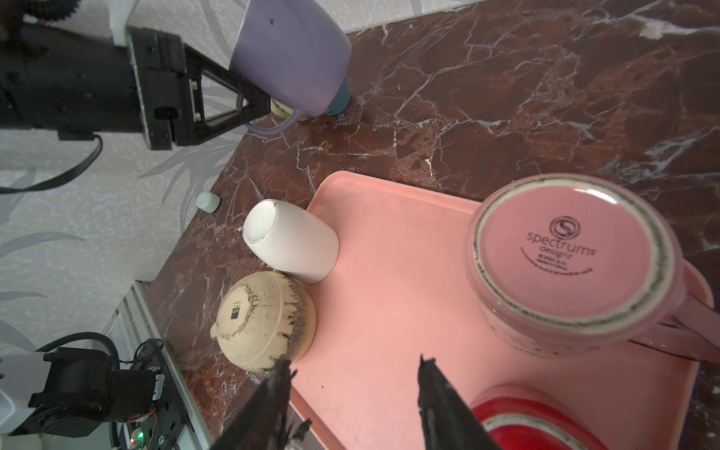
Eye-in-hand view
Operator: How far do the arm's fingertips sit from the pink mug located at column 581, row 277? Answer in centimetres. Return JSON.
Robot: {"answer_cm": 11.3}
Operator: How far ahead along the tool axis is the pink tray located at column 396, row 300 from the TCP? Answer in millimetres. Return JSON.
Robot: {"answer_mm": 150}
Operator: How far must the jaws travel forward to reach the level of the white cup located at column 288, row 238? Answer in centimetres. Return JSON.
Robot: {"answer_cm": 17.9}
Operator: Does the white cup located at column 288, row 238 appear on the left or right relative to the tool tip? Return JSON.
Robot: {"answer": "left"}
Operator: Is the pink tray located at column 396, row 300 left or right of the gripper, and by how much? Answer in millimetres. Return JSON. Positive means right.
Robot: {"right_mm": 46}
